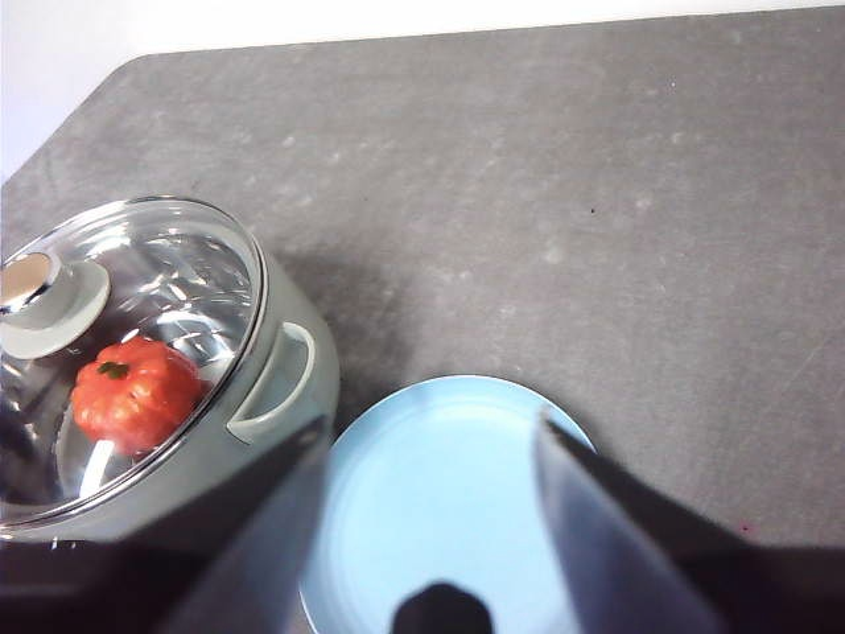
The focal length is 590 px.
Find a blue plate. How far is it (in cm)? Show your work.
Position in the image: (432, 502)
Edges: (446, 377), (446, 581)
Apparent size = 581 - 377 = 204 px
Actual size ≈ 13.2 cm
Depth = focal length · actual size / apparent size = 590 · 13.2 / 204 = 38.2 cm
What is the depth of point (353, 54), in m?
0.772
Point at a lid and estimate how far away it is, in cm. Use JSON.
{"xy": [165, 270], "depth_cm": 45.1}
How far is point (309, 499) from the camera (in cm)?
10.9
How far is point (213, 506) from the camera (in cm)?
8.7
